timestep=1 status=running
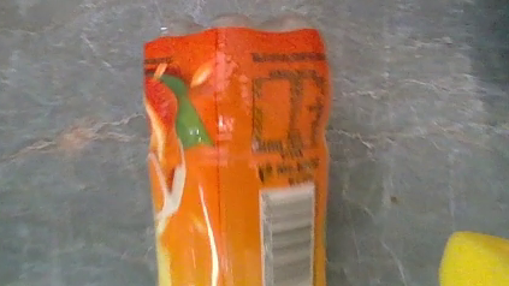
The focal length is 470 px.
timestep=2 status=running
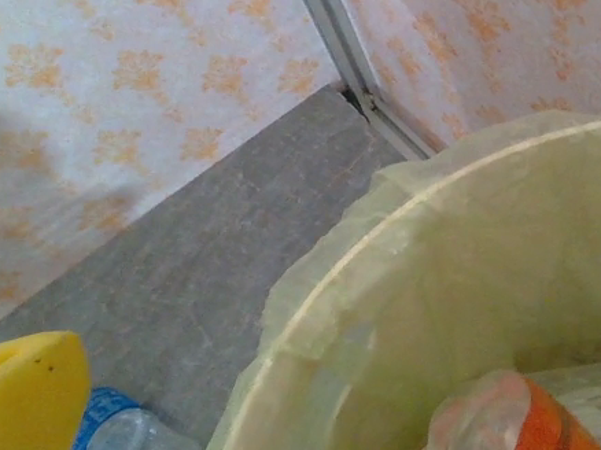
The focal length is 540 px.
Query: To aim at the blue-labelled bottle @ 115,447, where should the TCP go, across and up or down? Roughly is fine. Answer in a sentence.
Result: Slide 0.20 meters to the left and 0.34 meters down.
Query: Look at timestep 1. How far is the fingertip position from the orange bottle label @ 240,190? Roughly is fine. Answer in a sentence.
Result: The gap is 0.04 meters.
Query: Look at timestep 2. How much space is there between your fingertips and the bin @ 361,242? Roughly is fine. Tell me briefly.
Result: Around 0.09 meters, I'd say.
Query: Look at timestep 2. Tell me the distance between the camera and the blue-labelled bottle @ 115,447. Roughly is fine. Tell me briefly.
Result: 0.44 meters or so.
